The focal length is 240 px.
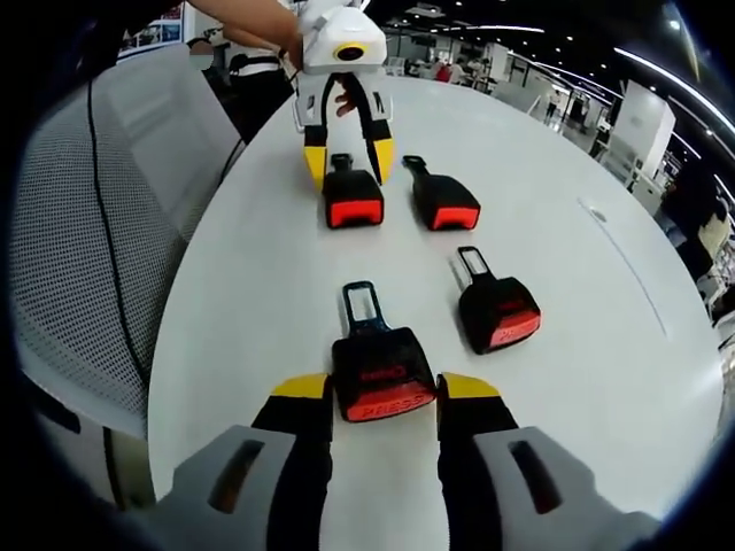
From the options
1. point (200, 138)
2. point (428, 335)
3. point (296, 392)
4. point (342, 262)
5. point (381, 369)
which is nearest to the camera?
point (296, 392)

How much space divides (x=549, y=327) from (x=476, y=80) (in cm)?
445.1

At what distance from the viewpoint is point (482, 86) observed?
2808 millimetres

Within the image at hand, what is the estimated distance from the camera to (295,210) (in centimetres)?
24.6

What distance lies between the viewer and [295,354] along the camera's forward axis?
0.151 m

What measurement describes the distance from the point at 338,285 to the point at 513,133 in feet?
2.367

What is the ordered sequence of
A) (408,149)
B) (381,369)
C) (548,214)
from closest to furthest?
(381,369) → (548,214) → (408,149)

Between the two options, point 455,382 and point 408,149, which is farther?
point 408,149

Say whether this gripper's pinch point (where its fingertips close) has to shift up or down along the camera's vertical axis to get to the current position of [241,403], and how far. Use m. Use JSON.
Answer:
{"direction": "down", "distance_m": 0.020}

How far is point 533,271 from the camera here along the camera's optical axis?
22.0 centimetres

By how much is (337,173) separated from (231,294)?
15.7 cm

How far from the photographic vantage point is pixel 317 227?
9.07 inches

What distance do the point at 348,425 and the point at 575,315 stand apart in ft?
0.776

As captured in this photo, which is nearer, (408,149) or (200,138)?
(200,138)

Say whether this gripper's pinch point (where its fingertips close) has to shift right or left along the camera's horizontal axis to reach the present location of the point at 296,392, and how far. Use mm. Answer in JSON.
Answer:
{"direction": "left", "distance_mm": 36}

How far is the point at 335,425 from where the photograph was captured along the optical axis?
12.4 centimetres

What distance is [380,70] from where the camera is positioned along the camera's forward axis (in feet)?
0.582

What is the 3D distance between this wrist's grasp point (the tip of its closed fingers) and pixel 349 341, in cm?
3.2

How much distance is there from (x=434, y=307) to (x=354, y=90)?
8.91 inches

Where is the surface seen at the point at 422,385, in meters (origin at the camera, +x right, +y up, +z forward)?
(0.024, -0.056, 0.115)

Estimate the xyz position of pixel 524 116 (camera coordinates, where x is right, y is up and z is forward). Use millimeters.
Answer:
(707, 763, 818)

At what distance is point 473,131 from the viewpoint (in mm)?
492

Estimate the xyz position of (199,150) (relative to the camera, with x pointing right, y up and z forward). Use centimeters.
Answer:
(-25.7, 18.2, 25.1)

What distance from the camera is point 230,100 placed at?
3.792ft

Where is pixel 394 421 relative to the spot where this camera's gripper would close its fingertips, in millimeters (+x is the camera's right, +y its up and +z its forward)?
(7, -26, 3)

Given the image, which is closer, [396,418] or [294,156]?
[396,418]

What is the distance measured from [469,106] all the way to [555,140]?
14.97 inches
